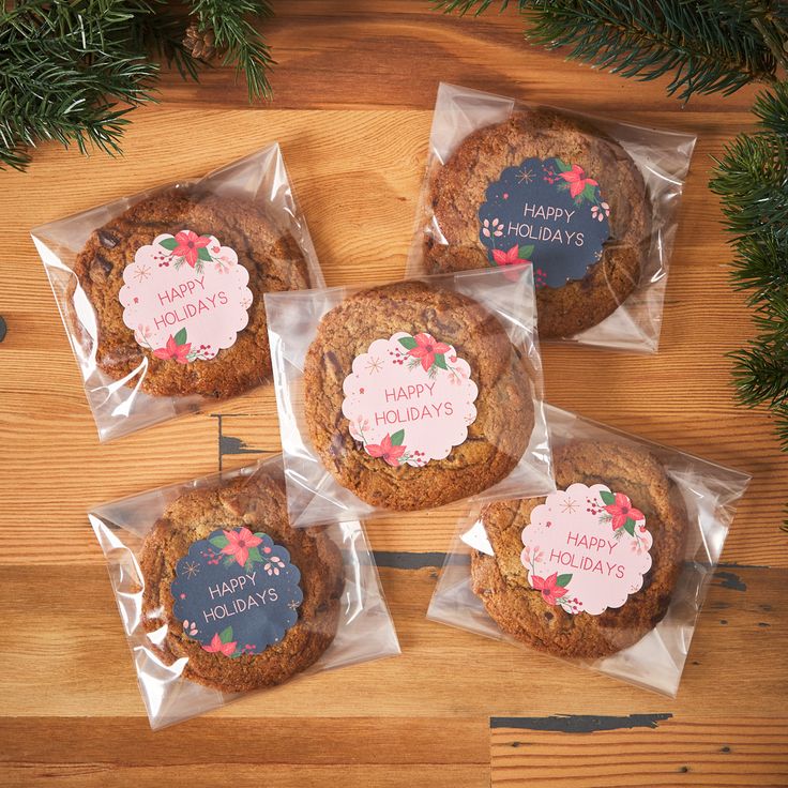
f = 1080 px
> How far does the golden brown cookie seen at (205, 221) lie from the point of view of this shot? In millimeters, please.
457
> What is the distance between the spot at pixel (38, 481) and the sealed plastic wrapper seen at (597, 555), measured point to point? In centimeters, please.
24.7
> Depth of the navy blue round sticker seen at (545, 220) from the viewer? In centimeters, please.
45.4
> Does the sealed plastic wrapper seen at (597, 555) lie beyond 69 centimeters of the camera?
no
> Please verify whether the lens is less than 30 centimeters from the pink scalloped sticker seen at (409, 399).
no
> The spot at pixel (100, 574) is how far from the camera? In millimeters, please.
478
